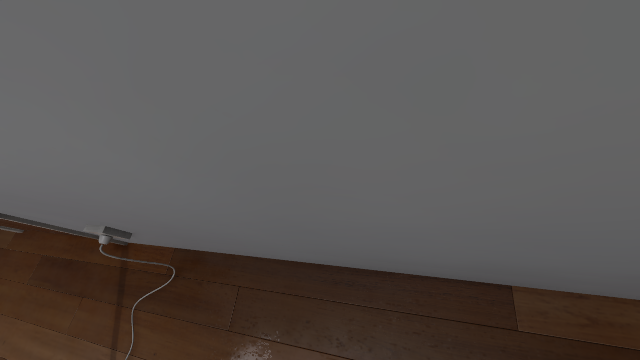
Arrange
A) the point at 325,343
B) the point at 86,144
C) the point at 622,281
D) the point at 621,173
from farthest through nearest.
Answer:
1. the point at 325,343
2. the point at 622,281
3. the point at 86,144
4. the point at 621,173

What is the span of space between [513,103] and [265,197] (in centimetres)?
23.6

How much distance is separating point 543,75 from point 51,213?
0.958 metres

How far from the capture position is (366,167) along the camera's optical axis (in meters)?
0.189

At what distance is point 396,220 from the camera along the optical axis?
0.978 ft

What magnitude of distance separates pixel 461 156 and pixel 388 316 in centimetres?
71.9

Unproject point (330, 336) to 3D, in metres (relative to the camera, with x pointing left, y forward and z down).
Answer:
(-0.032, 0.757, 0.472)

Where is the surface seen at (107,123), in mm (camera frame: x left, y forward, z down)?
(155, 183, -41)

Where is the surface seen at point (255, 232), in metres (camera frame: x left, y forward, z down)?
(0.127, 0.493, 0.103)

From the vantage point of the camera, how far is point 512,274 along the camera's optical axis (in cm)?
52.4

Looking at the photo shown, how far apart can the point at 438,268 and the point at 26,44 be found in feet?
2.246

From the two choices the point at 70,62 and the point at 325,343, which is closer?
the point at 70,62

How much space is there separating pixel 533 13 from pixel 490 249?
36.5 centimetres

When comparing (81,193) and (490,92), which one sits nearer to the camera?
(490,92)

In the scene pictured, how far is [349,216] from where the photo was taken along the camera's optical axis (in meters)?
0.310

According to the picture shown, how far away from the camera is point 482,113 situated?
0.404 feet

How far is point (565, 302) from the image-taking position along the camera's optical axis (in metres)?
0.638

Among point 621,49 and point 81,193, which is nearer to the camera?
point 621,49

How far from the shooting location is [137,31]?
0.107m

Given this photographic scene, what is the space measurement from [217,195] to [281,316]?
0.672 meters

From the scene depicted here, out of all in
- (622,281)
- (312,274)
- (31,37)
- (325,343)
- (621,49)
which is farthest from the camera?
(312,274)

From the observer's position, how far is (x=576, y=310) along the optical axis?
2.052ft

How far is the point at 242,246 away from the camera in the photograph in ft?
2.358
